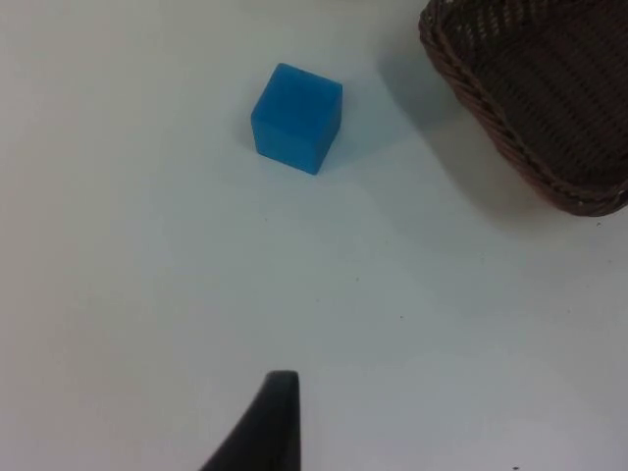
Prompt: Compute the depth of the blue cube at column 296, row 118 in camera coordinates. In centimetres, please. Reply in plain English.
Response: Seen from the camera, the blue cube at column 296, row 118 lies at a depth of 41.0 centimetres.

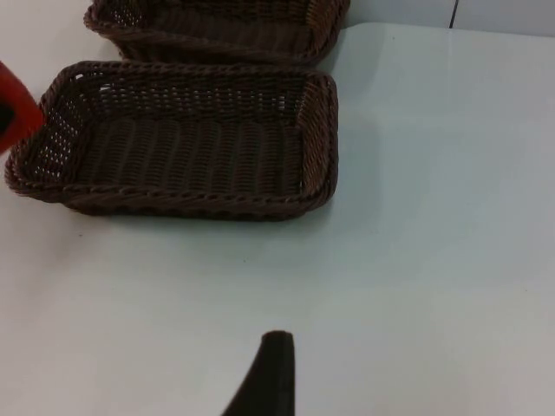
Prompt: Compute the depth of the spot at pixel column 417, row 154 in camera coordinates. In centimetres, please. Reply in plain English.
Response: Seen from the camera, the spot at pixel column 417, row 154 lies at a depth of 55.9 centimetres.

